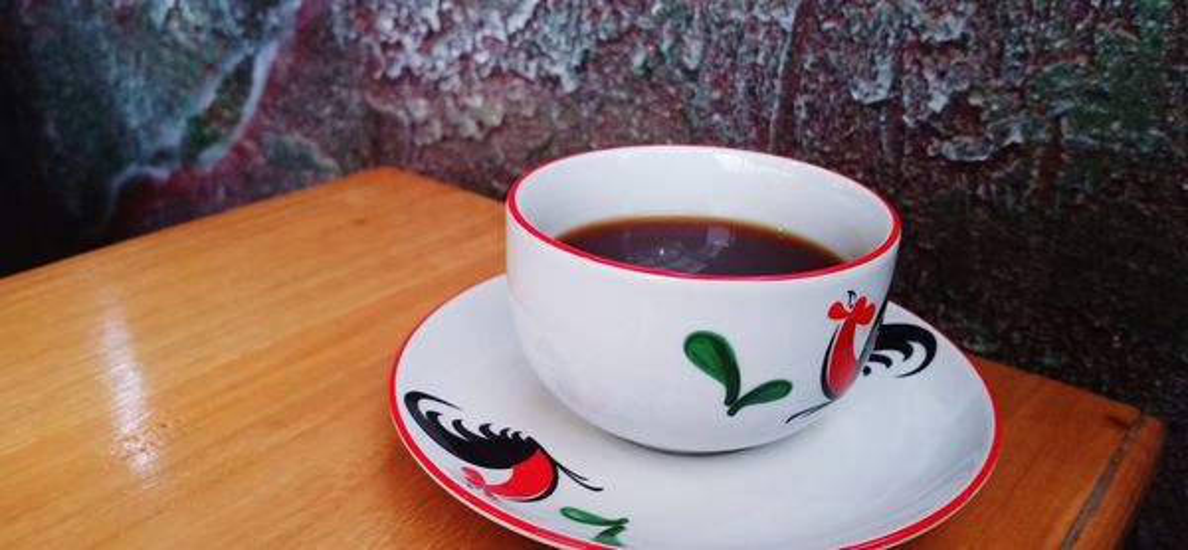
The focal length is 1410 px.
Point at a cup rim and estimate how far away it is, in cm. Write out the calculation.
Location: (701, 275)
Edge pixels: (507, 204), (899, 232)
Size in pixels = sqrt((899 - 507)^2 + (232 - 204)^2) = 393 px
True size: about 8.9 cm
Distance from the camera = focal length * true size / size in pixels = 1410 * 8.9 / 393 = 31.9 cm
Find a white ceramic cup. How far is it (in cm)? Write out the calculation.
Location: (693, 321)
Edge pixels: (507, 281), (880, 305)
Size in pixels = sqrt((880 - 507)^2 + (305 - 281)^2) = 374 px
True size: about 8.3 cm
Distance from the camera = focal length * true size / size in pixels = 1410 * 8.3 / 374 = 31.3 cm
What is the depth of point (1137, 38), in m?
0.387
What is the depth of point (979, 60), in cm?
41.7
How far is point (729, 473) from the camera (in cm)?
32.8
